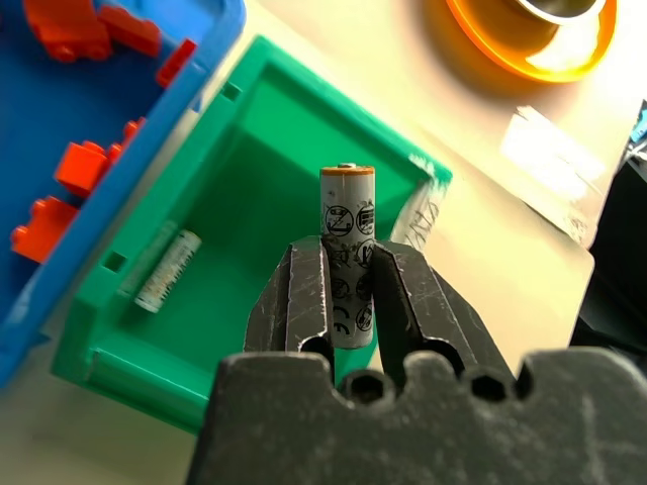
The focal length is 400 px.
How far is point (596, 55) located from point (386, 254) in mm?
426

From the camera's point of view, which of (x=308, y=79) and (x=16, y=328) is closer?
(x=16, y=328)

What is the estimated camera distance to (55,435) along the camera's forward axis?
0.19m

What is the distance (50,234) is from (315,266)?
0.17m

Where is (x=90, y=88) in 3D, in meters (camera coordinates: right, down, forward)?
(-0.130, -0.088, 0.225)

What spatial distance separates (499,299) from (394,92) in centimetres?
18.8

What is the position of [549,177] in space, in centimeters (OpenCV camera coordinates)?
(21.4, -6.0, 36.6)

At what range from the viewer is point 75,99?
0.22 metres

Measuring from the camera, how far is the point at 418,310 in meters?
0.07

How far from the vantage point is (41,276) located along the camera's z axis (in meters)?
0.15

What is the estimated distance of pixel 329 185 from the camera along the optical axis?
0.339 ft

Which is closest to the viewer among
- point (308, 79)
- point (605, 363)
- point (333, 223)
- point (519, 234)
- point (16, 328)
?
point (605, 363)

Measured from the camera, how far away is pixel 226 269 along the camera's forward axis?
0.24 meters

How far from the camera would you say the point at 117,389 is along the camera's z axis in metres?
0.18

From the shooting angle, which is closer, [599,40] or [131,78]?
[131,78]

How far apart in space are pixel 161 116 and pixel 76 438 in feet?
0.54

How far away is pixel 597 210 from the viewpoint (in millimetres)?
388

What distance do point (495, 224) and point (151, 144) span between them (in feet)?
0.90

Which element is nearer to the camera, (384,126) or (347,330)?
(347,330)

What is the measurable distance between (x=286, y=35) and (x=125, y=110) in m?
0.13

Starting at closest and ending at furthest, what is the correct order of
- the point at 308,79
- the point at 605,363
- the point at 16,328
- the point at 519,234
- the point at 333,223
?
the point at 605,363 < the point at 333,223 < the point at 16,328 < the point at 308,79 < the point at 519,234

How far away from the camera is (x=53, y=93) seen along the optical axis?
8.60 inches

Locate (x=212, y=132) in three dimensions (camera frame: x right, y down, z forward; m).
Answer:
(-0.047, -0.049, 0.178)
